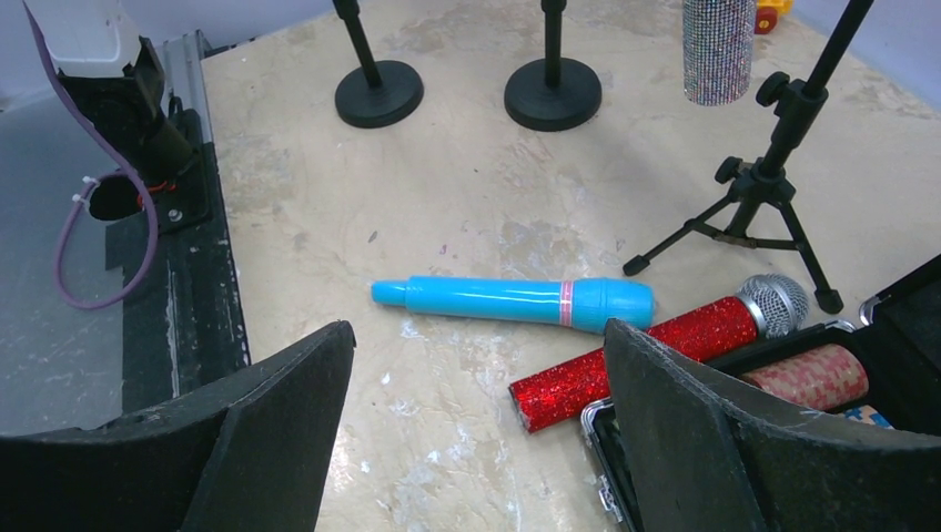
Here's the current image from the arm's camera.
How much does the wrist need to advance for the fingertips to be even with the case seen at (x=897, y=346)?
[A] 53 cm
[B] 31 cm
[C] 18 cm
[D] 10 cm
[D]
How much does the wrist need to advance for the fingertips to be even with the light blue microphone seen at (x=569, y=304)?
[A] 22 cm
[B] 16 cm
[B]
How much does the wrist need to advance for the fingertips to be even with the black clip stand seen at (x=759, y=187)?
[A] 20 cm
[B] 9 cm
[A]
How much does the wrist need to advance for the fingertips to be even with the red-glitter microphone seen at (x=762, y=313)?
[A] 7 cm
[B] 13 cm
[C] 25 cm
[B]
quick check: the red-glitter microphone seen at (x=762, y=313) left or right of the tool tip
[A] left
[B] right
[B]
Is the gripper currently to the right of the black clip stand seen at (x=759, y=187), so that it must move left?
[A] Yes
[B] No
[B]
